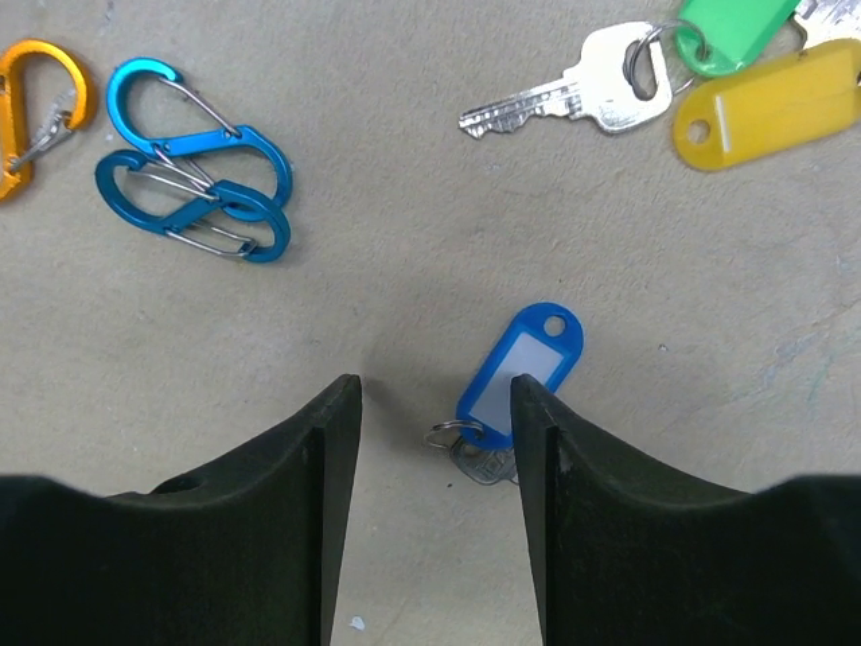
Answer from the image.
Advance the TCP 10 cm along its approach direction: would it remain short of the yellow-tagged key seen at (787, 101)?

no

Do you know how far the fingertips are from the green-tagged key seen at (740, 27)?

11.7 cm

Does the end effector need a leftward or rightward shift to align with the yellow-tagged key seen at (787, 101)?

right

